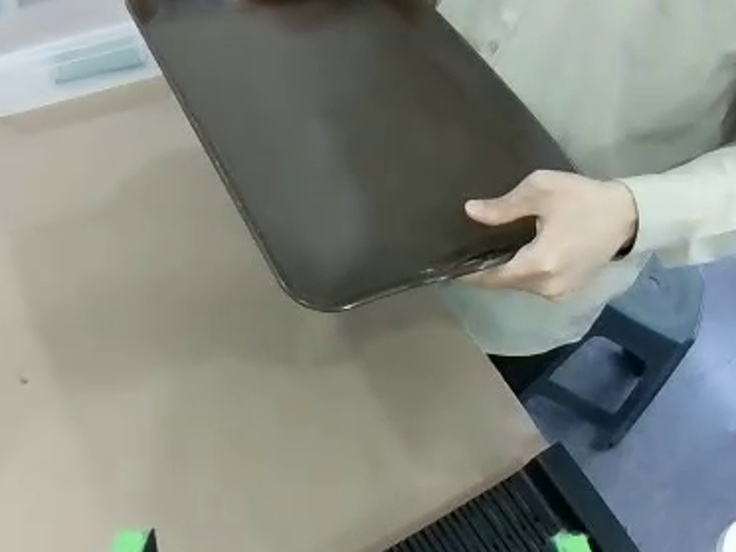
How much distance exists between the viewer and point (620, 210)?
0.492 meters

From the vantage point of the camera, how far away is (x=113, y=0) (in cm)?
91.3

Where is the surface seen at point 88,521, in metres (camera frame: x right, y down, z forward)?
(-0.227, 0.195, 0.517)

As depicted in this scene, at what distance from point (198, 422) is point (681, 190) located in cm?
44.0

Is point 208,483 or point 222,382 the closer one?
point 208,483

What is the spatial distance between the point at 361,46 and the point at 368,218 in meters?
0.215

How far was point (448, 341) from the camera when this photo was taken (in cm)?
69.5

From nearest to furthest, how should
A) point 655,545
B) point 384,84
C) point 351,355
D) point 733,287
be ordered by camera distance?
point 384,84 → point 351,355 → point 655,545 → point 733,287

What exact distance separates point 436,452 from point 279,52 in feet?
1.270

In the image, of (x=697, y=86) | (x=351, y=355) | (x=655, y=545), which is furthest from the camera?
(x=655, y=545)

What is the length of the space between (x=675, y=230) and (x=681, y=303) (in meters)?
1.054

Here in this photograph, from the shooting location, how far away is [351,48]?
64.2cm

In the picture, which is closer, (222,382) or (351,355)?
(222,382)

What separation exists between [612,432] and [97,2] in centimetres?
142.6

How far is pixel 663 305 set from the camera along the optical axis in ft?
4.751

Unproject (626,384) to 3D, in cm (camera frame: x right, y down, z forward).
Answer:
(69.3, 27.9, 179.6)

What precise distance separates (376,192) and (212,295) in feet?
0.728

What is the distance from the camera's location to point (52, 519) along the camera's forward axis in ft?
1.678

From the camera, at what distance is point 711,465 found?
169.6cm

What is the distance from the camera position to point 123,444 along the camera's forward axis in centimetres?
56.4

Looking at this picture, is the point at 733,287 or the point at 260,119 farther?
the point at 733,287

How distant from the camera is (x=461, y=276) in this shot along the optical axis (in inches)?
19.75

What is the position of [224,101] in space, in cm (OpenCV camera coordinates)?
(-11.7, -14.6, 56.9)
